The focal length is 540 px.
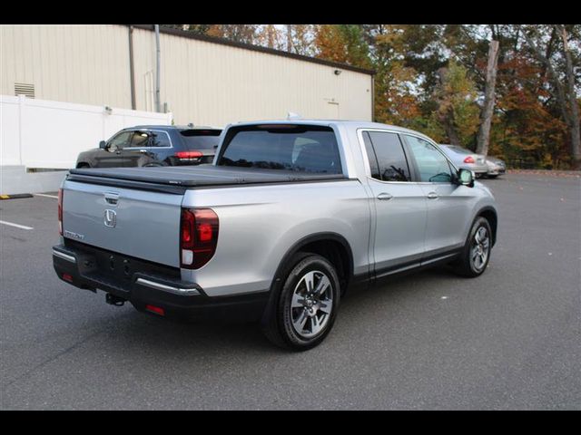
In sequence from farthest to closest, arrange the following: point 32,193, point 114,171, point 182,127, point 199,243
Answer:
1. point 32,193
2. point 182,127
3. point 114,171
4. point 199,243

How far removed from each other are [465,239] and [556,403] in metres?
2.90

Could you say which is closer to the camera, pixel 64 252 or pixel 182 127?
pixel 64 252

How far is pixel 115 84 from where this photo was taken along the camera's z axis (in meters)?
18.1

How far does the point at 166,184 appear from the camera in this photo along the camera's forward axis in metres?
3.50

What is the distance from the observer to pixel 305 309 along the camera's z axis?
4023mm

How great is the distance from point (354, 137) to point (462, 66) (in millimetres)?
33475

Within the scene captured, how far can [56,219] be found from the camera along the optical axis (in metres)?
9.70

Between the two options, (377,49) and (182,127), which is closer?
(182,127)

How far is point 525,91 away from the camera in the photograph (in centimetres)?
3462

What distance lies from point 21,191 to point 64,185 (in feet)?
32.5

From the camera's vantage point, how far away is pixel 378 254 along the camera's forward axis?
15.3 ft

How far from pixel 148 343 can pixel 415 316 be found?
2.34 metres

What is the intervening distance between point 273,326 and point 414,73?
35.2 m

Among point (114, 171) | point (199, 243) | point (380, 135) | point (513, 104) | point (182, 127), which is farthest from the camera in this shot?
point (513, 104)

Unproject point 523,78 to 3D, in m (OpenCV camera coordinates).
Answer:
(15.10, -9.04, 35.09)

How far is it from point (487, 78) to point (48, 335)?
93.5ft

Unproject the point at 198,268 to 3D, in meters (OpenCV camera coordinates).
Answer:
(-0.57, 0.32, 3.36)

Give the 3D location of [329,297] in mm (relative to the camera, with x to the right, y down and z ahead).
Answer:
(298, 621, 4184)

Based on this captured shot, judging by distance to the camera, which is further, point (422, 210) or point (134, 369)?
point (422, 210)

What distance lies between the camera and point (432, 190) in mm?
5406

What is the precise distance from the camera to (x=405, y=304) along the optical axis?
17.3 ft

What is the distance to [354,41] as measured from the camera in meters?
36.0
